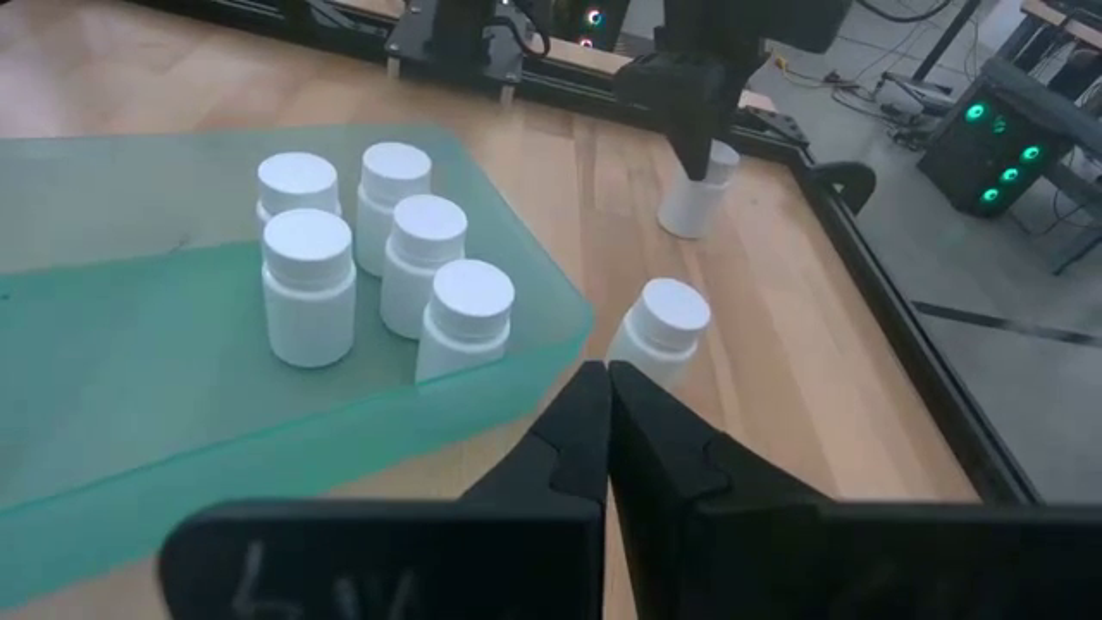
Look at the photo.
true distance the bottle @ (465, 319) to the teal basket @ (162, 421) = 13.9 cm
